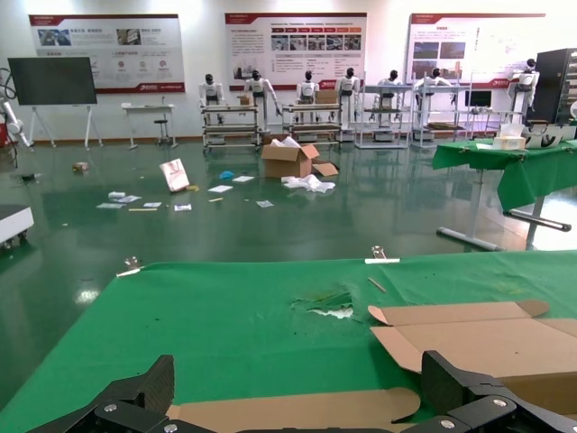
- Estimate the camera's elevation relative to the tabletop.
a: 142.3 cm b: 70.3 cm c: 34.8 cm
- c
